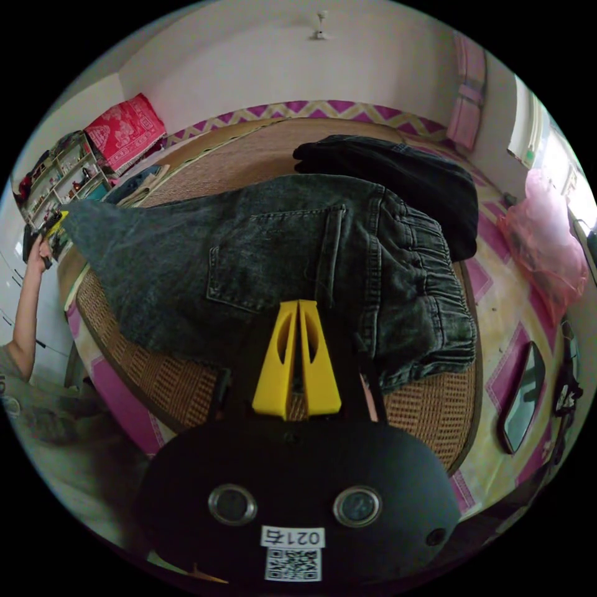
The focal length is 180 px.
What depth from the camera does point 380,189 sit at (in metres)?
0.230

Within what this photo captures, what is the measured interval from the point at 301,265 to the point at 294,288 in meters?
0.033

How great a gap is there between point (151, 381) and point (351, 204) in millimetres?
401

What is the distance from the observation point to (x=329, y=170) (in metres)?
0.300

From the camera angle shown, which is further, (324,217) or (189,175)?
(189,175)

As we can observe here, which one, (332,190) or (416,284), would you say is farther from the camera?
(332,190)

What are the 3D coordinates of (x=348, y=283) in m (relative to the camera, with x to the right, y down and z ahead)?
(0.051, -0.026, 0.194)

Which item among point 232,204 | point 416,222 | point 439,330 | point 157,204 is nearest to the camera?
point 439,330

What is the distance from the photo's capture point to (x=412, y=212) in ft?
0.698

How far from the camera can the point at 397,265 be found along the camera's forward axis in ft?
0.597

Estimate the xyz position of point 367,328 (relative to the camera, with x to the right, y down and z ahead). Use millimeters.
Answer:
(64, 21, 168)

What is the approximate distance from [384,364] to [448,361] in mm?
75

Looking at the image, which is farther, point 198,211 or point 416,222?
point 198,211

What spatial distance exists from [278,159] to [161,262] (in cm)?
49.0

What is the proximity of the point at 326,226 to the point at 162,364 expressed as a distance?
1.001ft

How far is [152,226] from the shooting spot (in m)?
0.332

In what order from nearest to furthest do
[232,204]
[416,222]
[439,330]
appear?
1. [439,330]
2. [416,222]
3. [232,204]

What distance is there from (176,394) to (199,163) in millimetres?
885

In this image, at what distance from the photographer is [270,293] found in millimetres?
209

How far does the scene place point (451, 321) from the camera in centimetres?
14.6

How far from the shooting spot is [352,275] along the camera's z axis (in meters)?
0.194

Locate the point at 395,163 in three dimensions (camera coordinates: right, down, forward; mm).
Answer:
(171, -263, 237)

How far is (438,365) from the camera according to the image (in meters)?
0.148
